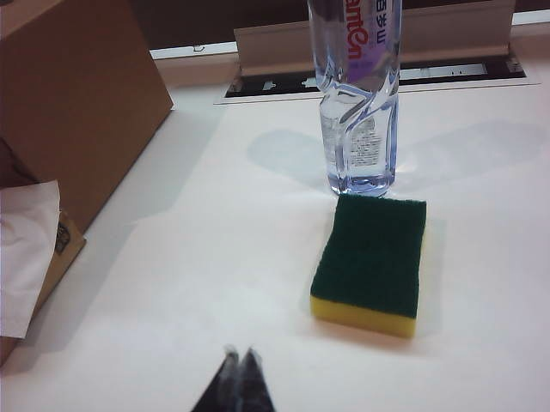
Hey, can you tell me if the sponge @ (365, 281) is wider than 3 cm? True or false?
true
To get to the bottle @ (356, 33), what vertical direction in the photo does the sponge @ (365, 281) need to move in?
up
